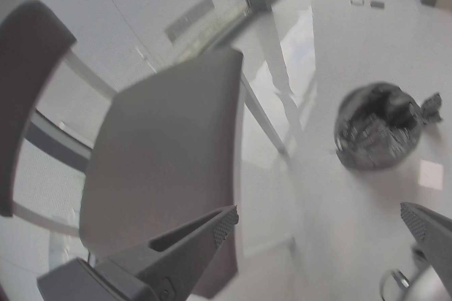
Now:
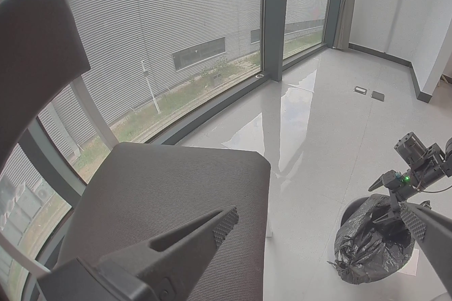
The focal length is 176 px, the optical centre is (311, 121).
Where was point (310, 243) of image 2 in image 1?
[323, 150]
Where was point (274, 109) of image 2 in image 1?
[271, 38]
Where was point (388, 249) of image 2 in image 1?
[392, 134]
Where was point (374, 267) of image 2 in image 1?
[378, 152]
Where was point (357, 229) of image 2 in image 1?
[354, 111]
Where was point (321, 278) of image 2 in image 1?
[338, 182]
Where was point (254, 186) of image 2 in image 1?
[228, 71]
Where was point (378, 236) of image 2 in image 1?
[380, 122]
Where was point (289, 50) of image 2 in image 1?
out of view
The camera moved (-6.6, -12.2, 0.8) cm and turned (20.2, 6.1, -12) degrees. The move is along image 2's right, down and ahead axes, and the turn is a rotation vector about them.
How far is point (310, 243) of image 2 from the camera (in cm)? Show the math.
In image 1: (323, 150)
Lens distortion: too large to triangulate
Depth ≈ 56.8 cm
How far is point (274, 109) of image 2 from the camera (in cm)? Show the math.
In image 1: (271, 38)
Lens distortion: too large to triangulate
Depth ≈ 117.7 cm
